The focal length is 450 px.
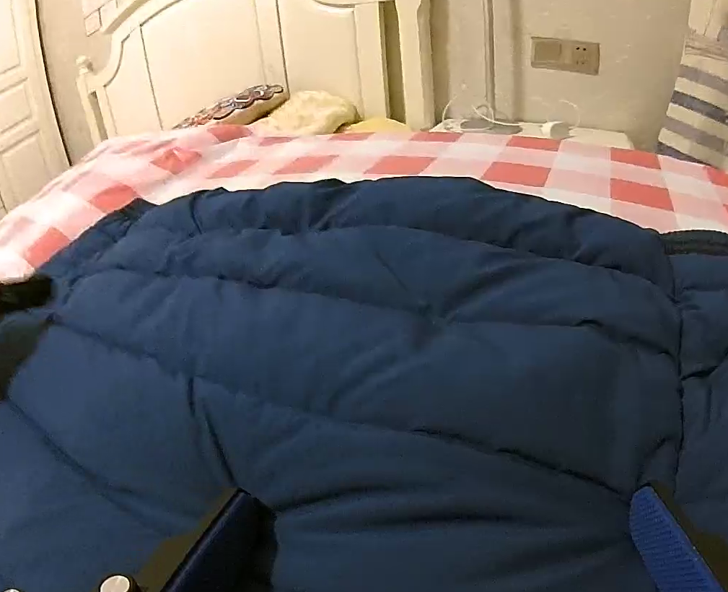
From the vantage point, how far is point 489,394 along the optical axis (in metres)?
0.12

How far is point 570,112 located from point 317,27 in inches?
29.31

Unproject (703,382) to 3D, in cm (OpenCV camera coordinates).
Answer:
(11.3, 2.5, 11.6)

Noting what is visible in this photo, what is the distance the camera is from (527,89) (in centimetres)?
104.4

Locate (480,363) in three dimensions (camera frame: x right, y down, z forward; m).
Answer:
(0.034, 0.020, 0.126)

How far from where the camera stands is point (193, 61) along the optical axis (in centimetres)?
132.4

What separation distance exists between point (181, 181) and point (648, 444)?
0.58m

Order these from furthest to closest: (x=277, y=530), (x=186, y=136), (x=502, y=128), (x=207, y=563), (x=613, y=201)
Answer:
(x=502, y=128)
(x=186, y=136)
(x=613, y=201)
(x=277, y=530)
(x=207, y=563)

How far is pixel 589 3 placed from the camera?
2.753 ft

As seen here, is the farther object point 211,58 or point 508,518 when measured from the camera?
point 211,58

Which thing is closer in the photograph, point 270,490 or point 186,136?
point 270,490

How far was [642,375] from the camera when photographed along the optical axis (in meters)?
0.12

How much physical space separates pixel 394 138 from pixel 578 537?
50.6 cm

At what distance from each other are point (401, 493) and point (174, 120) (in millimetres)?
1735

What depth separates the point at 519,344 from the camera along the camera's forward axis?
0.423 ft

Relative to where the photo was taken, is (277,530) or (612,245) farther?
(612,245)

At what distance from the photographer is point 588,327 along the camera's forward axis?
128 mm

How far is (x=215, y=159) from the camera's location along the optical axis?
0.59 metres

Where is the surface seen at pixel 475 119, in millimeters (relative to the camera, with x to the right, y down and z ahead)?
(274, -476, 1091)

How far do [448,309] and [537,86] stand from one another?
112.7 cm

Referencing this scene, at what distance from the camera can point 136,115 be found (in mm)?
1546

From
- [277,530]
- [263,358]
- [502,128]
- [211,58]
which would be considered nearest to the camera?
[277,530]

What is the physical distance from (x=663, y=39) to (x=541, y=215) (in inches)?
43.13
